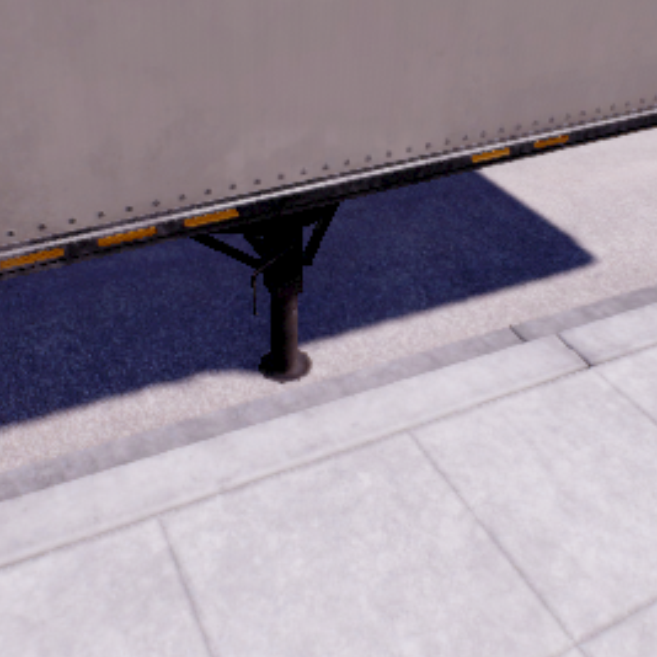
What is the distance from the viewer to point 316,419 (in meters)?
4.06

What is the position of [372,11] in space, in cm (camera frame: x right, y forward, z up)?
(21, 344, 147)

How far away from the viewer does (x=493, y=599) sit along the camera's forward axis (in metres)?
3.33

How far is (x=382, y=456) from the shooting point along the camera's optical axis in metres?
3.92

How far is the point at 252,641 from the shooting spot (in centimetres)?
315

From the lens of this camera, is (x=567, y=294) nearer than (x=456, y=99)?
No

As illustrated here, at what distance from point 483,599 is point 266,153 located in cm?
212

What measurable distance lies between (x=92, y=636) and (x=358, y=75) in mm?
2545

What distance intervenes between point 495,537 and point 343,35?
2.33m

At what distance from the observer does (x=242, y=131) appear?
3.51 meters

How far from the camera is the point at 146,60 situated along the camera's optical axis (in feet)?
10.3

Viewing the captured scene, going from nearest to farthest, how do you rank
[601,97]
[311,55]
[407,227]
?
1. [311,55]
2. [601,97]
3. [407,227]

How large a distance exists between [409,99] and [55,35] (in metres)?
1.69

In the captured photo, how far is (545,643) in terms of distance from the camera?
3.18 meters

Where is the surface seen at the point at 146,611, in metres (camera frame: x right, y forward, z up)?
(-0.67, 3.23, -1.03)

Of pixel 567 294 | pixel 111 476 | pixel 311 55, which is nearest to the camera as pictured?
pixel 311 55

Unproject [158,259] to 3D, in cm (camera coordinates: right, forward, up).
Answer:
(-120, 571, 53)

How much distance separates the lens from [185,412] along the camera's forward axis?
4485 mm

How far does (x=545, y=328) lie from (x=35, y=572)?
129 inches

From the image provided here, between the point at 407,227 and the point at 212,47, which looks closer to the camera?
the point at 212,47

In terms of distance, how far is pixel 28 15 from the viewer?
2.85 metres

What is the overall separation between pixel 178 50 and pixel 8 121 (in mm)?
715

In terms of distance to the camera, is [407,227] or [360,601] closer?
[360,601]
